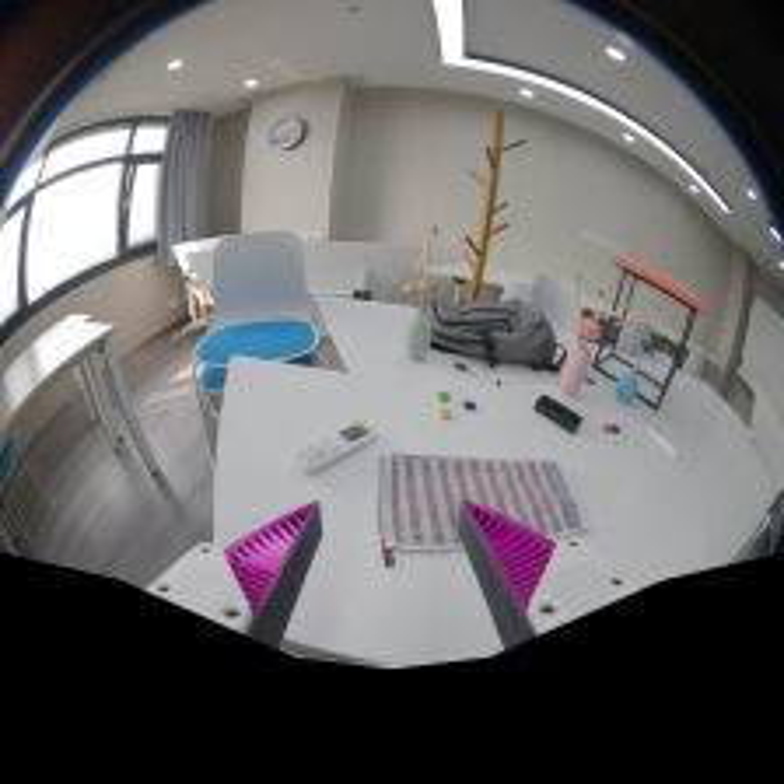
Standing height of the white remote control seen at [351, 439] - 0.028 m
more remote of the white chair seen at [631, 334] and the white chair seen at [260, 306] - the white chair seen at [631, 334]
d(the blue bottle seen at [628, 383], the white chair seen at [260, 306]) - 1.411 m
